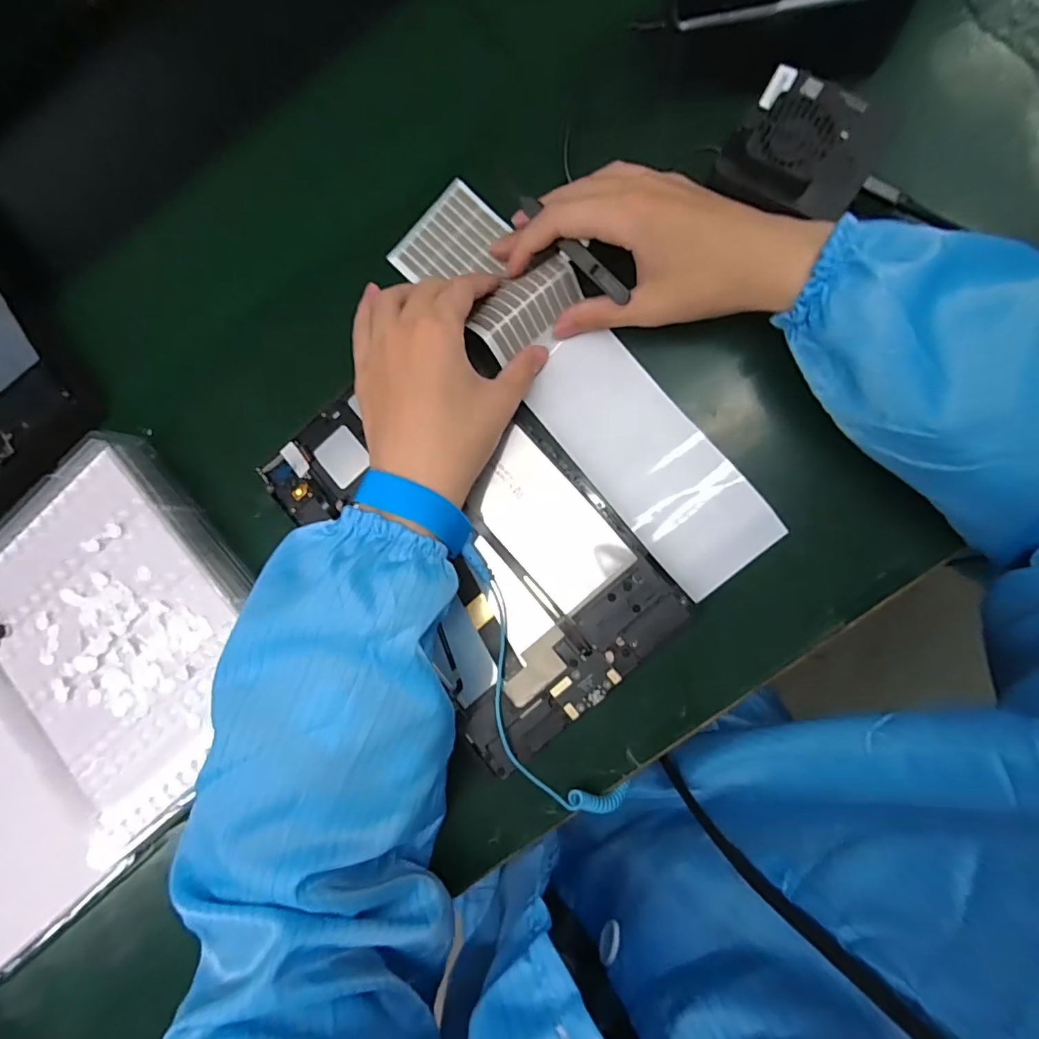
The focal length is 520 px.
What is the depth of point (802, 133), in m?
0.270
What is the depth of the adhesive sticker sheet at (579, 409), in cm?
31.5
